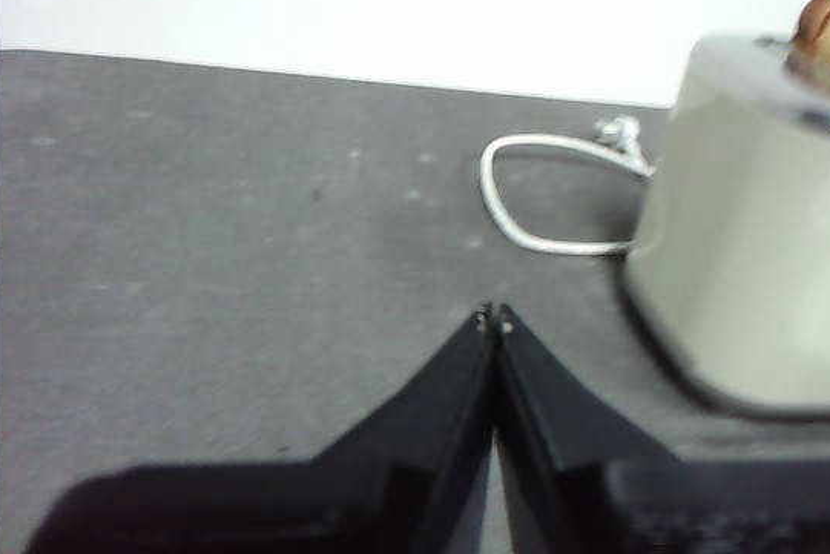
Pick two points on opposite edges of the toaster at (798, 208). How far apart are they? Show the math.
True span ~ 19.7 cm
Edges: (798, 56), (798, 413)
Span in the image = 413 - 56 = 357 px
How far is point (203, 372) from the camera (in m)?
0.361
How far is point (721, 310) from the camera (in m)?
0.371
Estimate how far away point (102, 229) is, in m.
0.461
